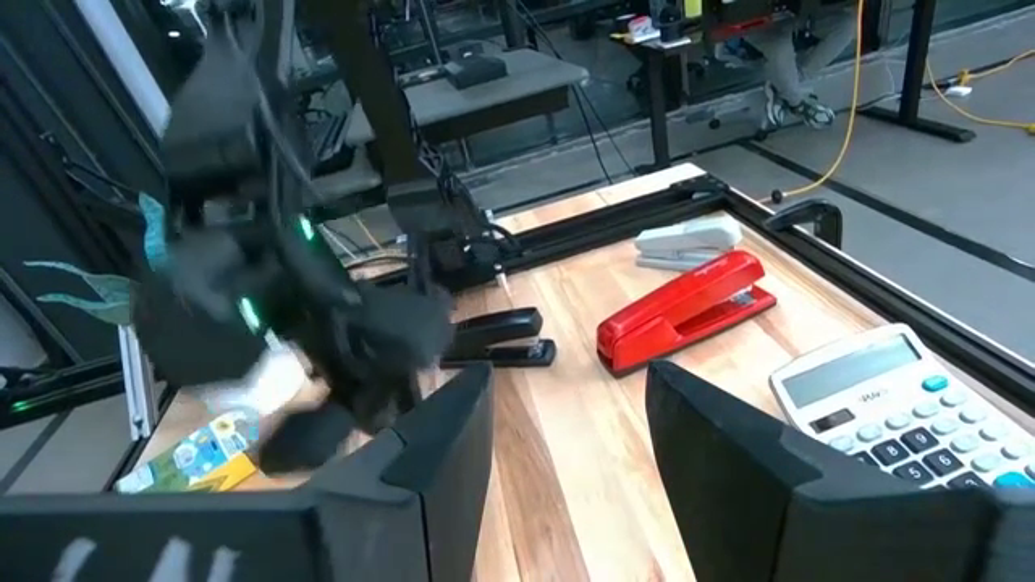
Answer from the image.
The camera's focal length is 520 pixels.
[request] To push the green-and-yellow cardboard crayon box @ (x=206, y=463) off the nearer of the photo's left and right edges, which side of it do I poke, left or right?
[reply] right
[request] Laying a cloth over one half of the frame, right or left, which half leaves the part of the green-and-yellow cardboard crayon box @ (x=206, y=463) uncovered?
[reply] right
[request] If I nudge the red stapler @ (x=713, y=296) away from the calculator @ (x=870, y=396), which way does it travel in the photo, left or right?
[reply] left
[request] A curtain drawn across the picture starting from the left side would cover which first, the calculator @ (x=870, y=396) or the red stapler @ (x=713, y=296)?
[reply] the red stapler
